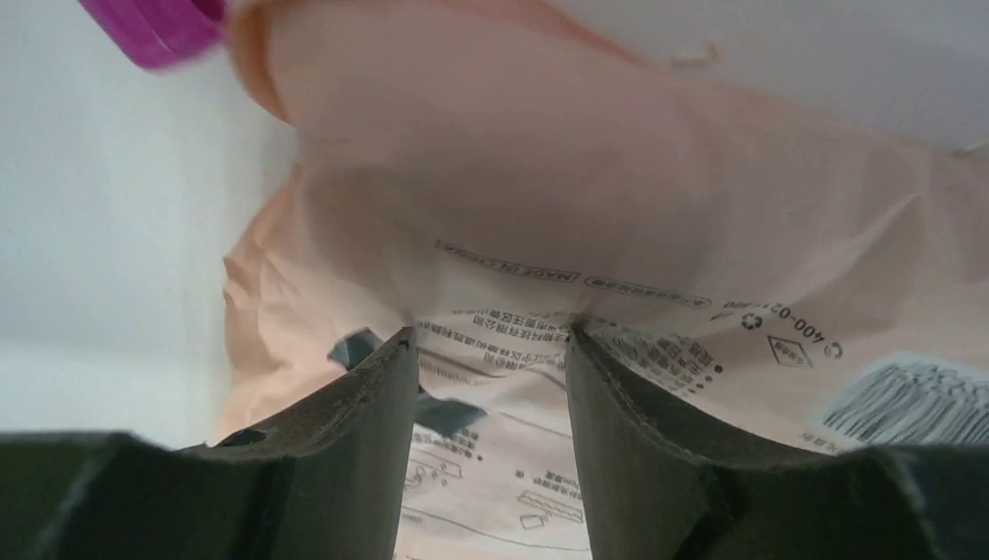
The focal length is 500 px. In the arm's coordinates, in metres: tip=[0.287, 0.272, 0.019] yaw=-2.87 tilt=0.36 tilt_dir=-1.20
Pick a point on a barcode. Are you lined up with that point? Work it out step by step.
Barcode: at (914, 403)
Going straight down, the gripper lands at: (494, 325)
Error right in the picture ~ 0.136 m
Error up in the picture ~ -0.023 m
Picture right, in the arm's axes = (cos(yaw), sin(yaw)) = (cos(-2.87), sin(-2.87)) = (-0.963, -0.268)
Picture up, in the arm's axes = (-sin(yaw), cos(yaw)) = (0.268, -0.963)
Move = error right * picture right + error up * picture up = 0.136 * (-0.963, -0.268) + (-0.023) * (0.268, -0.963) = (-0.137, -0.014) m
Goal = tip + move = (0.287, 0.272) + (-0.137, -0.014) = (0.150, 0.258) m
Length of the move = sqrt((-0.137)**2 + (-0.014)**2) = 0.138 m
Lined up (within 0.02 m)? 0.138 >= 0.02, so no
